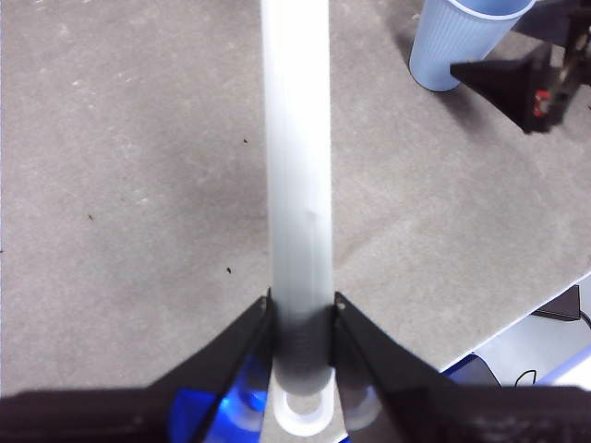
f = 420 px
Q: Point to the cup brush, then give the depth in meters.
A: column 295, row 166, 0.110 m
